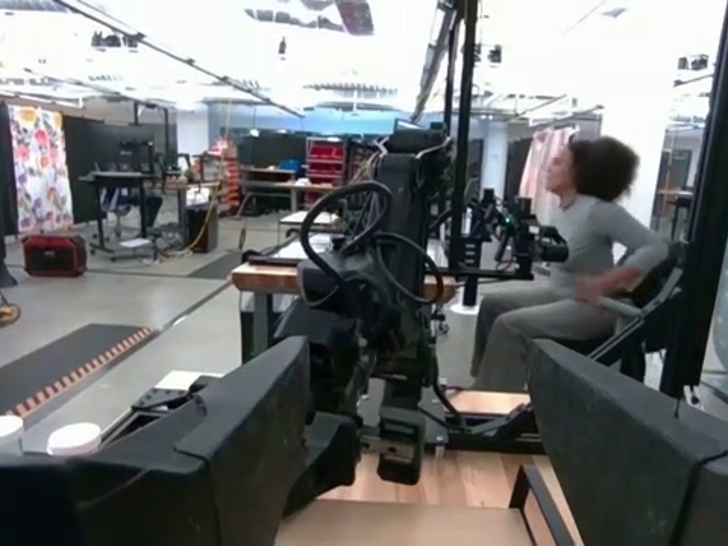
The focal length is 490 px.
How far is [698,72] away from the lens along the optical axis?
440.1 cm

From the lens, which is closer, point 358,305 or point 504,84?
point 358,305

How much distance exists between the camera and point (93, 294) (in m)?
4.120

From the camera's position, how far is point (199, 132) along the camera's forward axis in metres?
5.559

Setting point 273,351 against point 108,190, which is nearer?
point 273,351

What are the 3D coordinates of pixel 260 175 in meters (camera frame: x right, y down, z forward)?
(-1.162, -1.100, 5.578)

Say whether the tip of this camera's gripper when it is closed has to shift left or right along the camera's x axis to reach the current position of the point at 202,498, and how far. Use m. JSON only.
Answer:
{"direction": "left", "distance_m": 0.033}

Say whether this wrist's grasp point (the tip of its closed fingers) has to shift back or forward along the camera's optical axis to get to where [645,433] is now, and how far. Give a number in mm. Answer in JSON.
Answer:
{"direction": "back", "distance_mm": 43}

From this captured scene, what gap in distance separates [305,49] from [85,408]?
4.202 meters

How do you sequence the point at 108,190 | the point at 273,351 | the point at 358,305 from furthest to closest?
the point at 108,190
the point at 358,305
the point at 273,351

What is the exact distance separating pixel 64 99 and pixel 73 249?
76.93 inches

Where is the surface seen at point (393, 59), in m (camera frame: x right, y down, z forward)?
(0.321, -2.285, 5.256)

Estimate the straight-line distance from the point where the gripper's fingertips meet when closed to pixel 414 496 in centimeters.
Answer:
50.7

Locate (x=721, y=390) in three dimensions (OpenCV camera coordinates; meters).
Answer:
(2.030, 0.668, 2.676)

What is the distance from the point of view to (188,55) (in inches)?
206.00

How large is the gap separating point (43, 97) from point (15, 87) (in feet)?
0.823

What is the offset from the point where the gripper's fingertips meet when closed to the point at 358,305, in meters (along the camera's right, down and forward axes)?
(-0.018, 0.005, 0.269)

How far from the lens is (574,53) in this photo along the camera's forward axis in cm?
463.9

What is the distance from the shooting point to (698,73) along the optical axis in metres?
4.409

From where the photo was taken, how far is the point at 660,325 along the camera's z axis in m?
0.603

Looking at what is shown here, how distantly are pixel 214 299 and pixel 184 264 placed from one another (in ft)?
4.157

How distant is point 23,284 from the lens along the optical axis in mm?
4321

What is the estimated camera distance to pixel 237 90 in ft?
17.594

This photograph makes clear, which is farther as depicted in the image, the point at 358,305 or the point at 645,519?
the point at 358,305

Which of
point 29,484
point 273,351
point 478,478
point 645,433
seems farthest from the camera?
point 478,478

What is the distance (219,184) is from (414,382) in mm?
5461

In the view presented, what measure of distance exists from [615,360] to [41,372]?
3032mm
